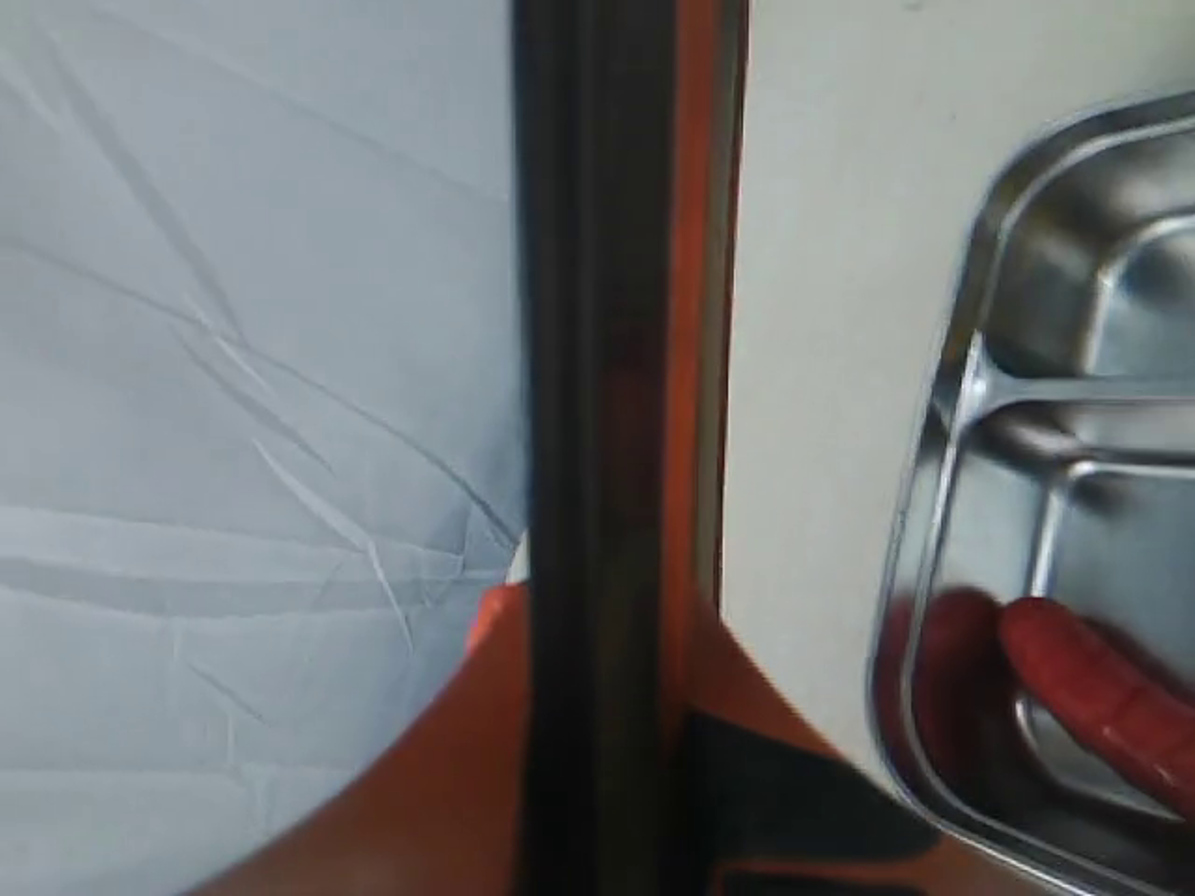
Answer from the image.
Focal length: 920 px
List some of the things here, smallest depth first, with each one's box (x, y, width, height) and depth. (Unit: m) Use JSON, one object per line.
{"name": "red sausage", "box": [999, 597, 196, 226], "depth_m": 0.259}
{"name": "metal divided tray", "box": [872, 93, 323, 803], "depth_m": 0.302}
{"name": "light blue cloth", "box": [0, 0, 527, 896], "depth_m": 0.564}

